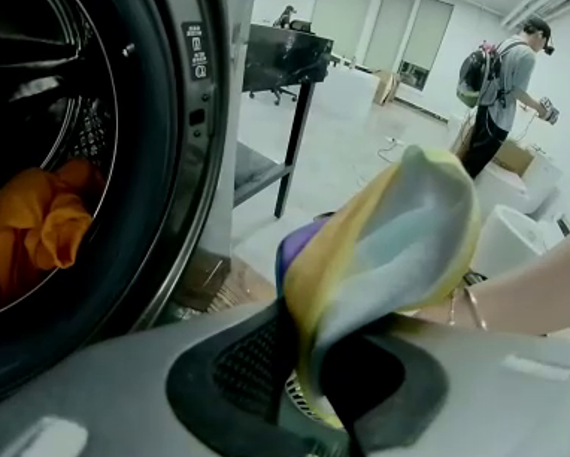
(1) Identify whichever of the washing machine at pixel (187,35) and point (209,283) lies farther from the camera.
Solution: point (209,283)
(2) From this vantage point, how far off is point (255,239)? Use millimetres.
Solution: approximately 1080 mm
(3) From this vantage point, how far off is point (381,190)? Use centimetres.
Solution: approximately 8.4 cm
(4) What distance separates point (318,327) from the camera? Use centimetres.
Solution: approximately 9.4 cm
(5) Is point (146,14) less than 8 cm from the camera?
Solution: no
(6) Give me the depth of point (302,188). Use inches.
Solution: approximately 55.7 in
